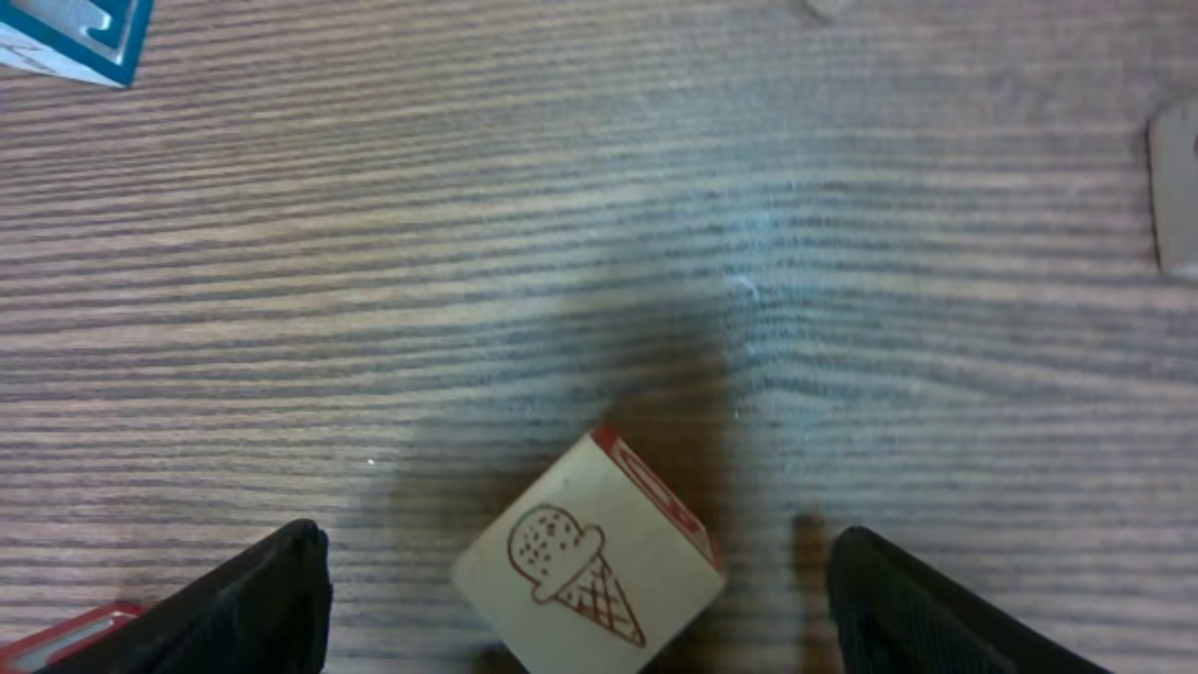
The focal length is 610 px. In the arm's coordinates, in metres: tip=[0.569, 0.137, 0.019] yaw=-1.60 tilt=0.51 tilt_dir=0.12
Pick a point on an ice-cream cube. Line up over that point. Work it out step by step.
Ice-cream cube: at (590, 560)
Going straight down, the gripper lands at: (592, 557)
Gap right in the image ~ 0.000 m
Gap up in the image ~ 0.002 m
Image right, in the arm's axes = (cos(yaw), sin(yaw)) = (cos(-1.60), sin(-1.60)) = (-0.029, -1.000)
Image up, in the arm's axes = (-sin(yaw), cos(yaw)) = (1.000, -0.029)
Move = gap right * image right + gap up * image up = 0.000 * (-0.029, -1.000) + 0.002 * (1.000, -0.029) = (0.002, 0.000) m
New position = tip + move = (0.569, 0.137) + (0.002, 0.000) = (0.571, 0.137) m
Length of the move = sqrt(0.002**2 + 0.000**2) = 0.002 m
Lined up before moving (within 0.02 m)? 0.002 < 0.02, so yes
